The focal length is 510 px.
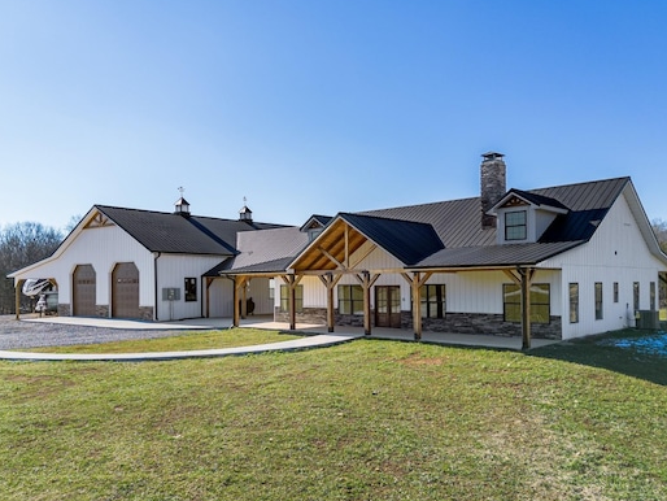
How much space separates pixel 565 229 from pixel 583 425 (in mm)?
10530

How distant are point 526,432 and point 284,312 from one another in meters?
15.4

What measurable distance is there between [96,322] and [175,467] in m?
19.5

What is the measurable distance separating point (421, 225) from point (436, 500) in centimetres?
1520

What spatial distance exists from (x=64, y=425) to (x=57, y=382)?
2.97 m

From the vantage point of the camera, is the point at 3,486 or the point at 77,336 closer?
the point at 3,486

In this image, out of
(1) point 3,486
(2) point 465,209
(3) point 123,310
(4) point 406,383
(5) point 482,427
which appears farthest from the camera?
(3) point 123,310

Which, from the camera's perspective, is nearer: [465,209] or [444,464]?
[444,464]

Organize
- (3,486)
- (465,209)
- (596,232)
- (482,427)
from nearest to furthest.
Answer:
(3,486) → (482,427) → (596,232) → (465,209)

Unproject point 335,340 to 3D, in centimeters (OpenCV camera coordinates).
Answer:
(6, 275, 1548)

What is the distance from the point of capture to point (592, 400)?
9008 mm

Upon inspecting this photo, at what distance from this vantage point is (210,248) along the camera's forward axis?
2698 centimetres

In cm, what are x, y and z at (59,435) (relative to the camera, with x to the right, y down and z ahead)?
(-398, 268, 727)

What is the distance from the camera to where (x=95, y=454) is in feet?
21.7

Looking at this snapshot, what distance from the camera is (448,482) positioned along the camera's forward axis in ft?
19.3

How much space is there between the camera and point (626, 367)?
37.6 feet

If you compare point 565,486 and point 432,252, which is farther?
point 432,252

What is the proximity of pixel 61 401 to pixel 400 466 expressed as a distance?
6.17 metres

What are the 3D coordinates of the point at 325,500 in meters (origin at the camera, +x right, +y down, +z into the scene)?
(-0.09, 2.68, 5.40)

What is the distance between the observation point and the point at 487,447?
695 cm

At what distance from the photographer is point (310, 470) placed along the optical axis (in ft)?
20.2

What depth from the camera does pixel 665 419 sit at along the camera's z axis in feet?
26.8

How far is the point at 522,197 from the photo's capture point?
16268mm
